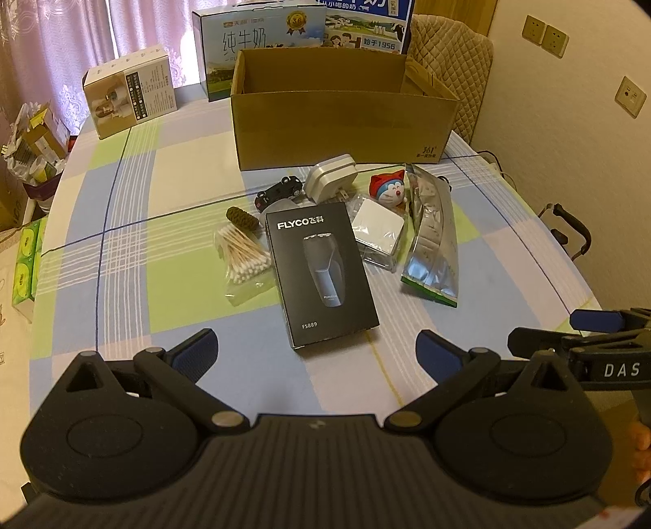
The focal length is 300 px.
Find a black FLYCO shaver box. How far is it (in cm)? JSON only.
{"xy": [322, 273], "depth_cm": 26.9}
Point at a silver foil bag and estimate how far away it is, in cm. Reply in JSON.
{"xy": [433, 240], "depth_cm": 31.6}
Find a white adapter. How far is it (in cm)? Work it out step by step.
Position in the image: (332, 179)
Endpoints: (304, 191), (356, 165)
Size in the image = √((356 - 304)² + (191 - 165)²) = 58 px
Real size ≈ 7.5 cm
Depth = focal length · real size / size in the image = 300 · 7.5 / 58 = 38.8 cm
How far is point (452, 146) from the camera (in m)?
0.53
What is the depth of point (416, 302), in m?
0.33
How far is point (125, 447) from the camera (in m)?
0.04
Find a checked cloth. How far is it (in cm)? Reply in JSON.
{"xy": [143, 244], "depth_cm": 34.8}
